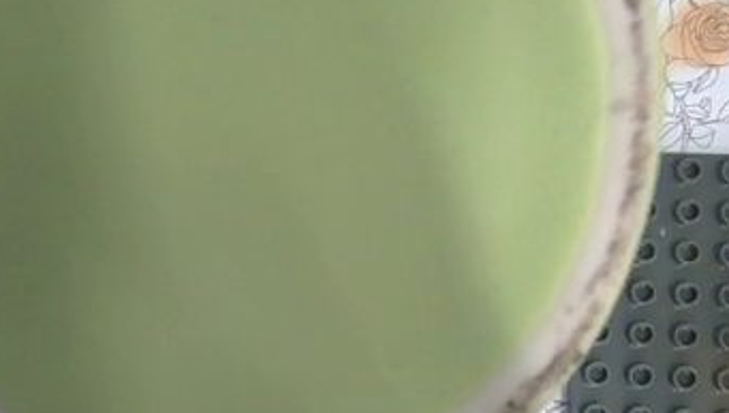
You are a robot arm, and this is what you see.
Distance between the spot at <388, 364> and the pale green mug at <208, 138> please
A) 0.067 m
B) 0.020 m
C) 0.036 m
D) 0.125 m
B
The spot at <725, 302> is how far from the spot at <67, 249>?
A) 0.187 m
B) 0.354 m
B
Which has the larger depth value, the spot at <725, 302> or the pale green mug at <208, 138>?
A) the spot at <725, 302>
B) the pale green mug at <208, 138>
A
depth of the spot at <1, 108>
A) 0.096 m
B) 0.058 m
B
